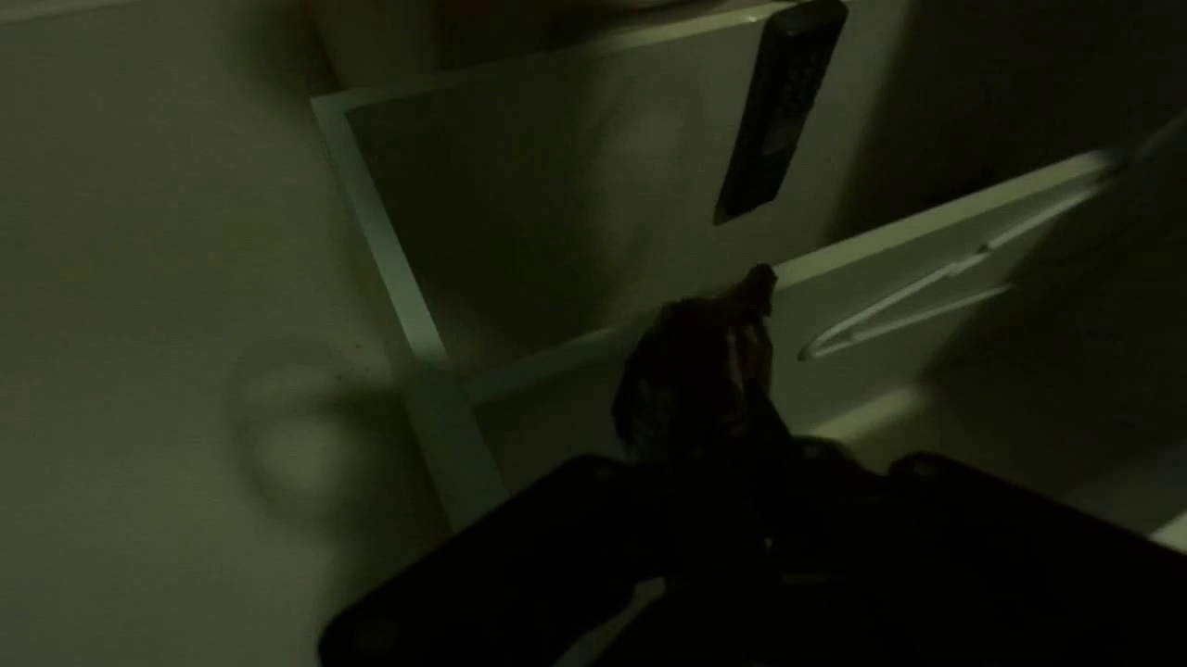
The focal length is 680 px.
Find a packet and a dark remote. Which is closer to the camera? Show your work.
Packet: at (677, 380), depth ≈ 15.2 cm
Dark remote: at (784, 111), depth ≈ 49.4 cm
Compare the depths: 15.2 < 49.4
Answer: packet
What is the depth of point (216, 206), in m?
0.821
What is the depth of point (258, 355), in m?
0.737
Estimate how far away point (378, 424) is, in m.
0.717
